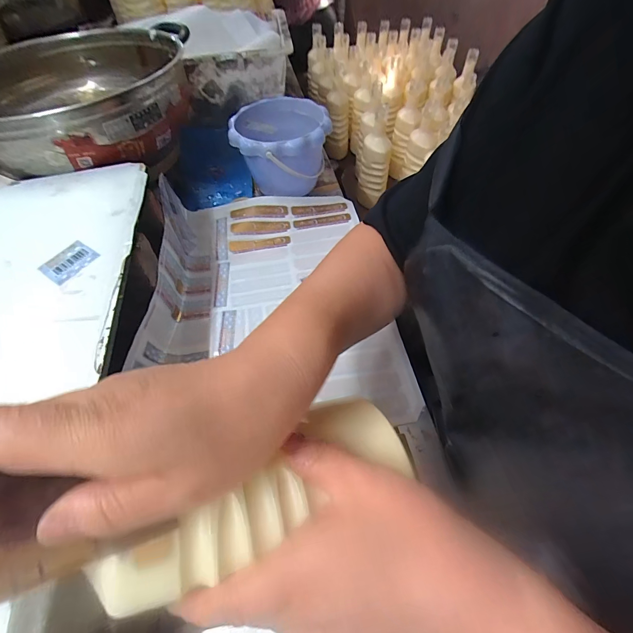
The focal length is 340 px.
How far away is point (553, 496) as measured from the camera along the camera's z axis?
21.0 centimetres

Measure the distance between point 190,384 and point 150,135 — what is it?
422 millimetres

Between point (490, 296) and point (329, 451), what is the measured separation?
0.136m

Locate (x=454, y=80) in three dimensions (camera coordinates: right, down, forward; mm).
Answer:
(433, -743, 1077)

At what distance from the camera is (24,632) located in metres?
0.158

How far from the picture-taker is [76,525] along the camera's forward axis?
0.455 ft

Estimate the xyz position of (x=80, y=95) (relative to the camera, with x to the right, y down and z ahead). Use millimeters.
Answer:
(-372, -350, 541)

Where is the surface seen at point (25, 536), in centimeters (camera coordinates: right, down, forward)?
(-11.8, 8.9, 13.9)

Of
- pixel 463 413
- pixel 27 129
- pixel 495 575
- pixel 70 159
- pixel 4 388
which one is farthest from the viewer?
pixel 70 159

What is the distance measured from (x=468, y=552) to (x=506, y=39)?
2.569 metres

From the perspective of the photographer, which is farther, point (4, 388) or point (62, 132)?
point (62, 132)

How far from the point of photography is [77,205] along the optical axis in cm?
38.2

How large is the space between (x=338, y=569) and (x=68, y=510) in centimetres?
11.9

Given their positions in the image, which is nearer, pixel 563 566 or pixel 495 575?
pixel 495 575

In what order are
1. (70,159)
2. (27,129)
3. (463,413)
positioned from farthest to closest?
(70,159) → (27,129) → (463,413)

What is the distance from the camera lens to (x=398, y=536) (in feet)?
0.535

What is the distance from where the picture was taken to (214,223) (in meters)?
0.556

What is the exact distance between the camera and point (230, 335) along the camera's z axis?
43.0cm

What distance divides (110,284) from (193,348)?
12.8 centimetres

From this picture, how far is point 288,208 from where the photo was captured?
55.9 cm

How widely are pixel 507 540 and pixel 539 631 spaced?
0.331ft

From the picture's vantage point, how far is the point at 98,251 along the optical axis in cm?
34.2

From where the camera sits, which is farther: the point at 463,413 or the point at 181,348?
the point at 181,348
